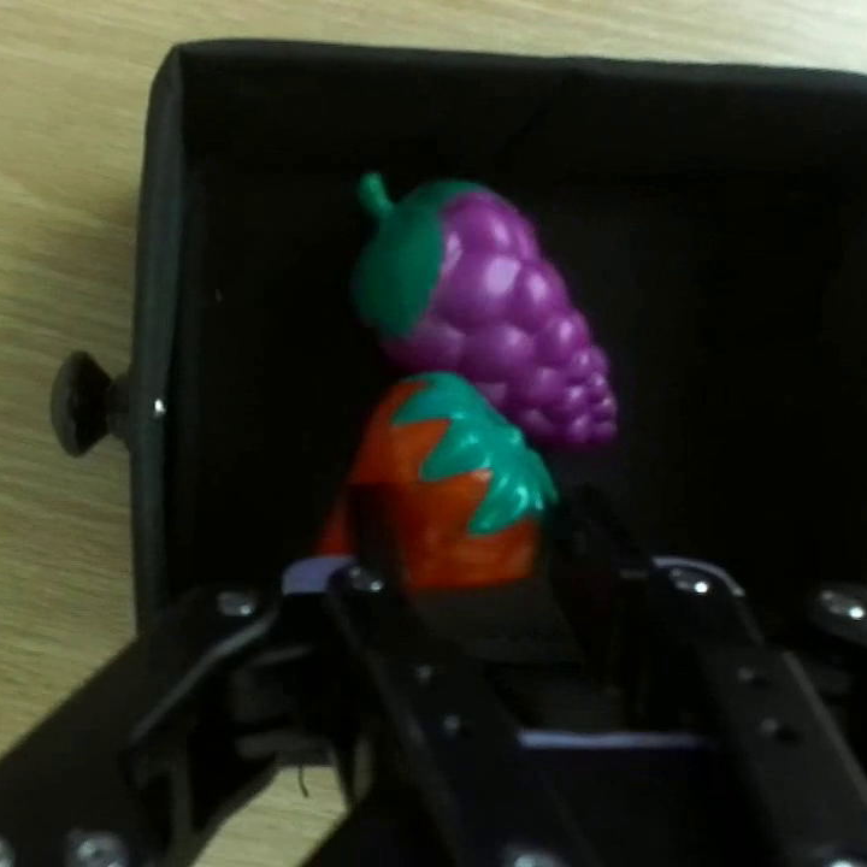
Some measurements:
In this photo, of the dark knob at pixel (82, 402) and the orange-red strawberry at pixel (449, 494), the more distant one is the dark knob.
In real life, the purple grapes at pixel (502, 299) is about 0.06 m long.
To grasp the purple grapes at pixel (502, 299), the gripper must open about 0.04 m.
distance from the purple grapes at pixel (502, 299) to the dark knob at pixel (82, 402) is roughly 0.09 m
